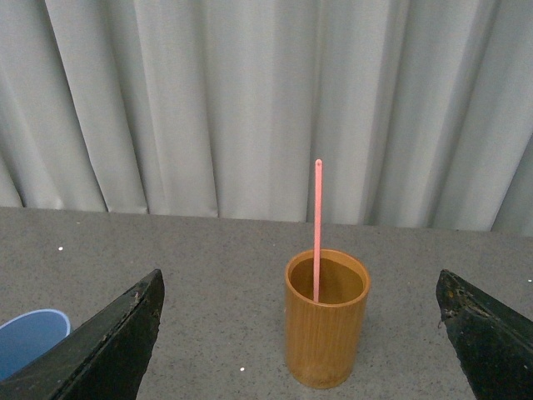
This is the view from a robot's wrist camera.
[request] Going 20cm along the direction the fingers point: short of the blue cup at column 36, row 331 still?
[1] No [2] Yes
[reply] [1] No
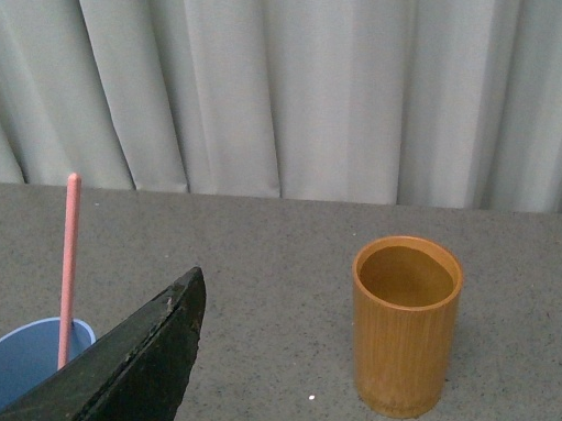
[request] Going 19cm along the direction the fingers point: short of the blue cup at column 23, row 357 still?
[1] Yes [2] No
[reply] [2] No
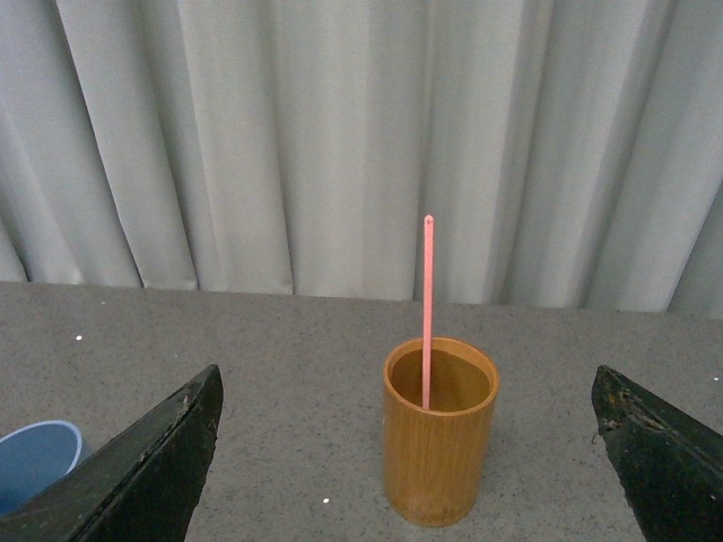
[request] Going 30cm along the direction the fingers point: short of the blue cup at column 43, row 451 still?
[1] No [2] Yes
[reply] [1] No
